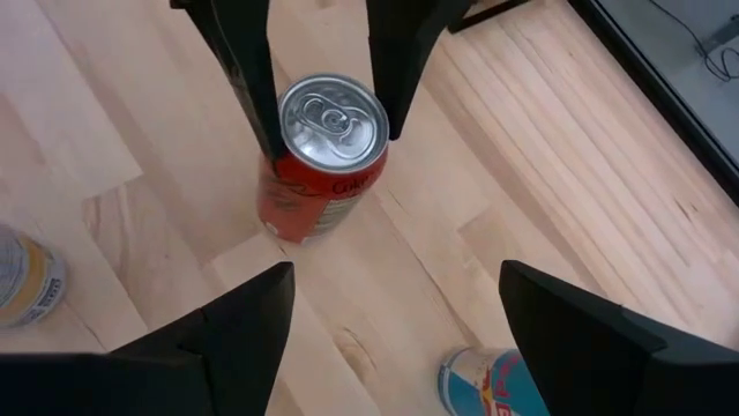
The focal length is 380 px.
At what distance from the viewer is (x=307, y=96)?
0.18m

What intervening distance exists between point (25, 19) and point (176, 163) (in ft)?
0.51

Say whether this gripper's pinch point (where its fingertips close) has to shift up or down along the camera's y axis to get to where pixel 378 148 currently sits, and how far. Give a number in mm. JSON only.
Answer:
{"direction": "up", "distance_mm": 48}

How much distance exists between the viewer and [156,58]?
0.29m

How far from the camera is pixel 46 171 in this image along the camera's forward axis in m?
0.25

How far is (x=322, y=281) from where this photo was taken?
0.905 ft

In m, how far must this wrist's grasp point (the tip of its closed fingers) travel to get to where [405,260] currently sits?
0.19

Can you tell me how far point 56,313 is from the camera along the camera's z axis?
8.83 inches

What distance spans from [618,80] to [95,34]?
21.55 inches

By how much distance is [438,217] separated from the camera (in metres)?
0.32

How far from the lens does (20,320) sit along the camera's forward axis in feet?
0.66

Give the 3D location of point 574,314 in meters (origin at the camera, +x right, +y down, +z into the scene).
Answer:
(0.041, 0.021, 0.074)

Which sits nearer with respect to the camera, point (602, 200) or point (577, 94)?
point (602, 200)

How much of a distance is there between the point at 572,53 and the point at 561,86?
5.9 cm

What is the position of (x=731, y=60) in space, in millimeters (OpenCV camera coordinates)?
(2133, -871, 2162)

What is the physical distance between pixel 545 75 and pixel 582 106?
0.181 feet

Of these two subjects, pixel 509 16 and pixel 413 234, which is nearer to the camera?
pixel 413 234

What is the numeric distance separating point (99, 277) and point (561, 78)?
0.48 m

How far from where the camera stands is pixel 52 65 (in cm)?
27.0

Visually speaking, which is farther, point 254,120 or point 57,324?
point 57,324

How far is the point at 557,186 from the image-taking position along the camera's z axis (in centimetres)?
37.1

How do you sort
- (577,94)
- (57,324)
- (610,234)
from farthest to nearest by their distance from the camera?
(577,94) > (610,234) > (57,324)

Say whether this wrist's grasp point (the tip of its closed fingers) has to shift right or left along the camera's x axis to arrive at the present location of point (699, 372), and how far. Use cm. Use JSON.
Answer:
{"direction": "right", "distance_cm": 3.4}

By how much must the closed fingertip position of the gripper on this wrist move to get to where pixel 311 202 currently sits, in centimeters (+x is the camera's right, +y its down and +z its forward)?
(-3.8, -2.2, 8.3)

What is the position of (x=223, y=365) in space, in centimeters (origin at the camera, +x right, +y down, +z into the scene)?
(-2.5, 2.7, 6.4)

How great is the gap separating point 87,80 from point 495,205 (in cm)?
34.5

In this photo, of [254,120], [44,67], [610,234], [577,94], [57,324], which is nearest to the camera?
[254,120]
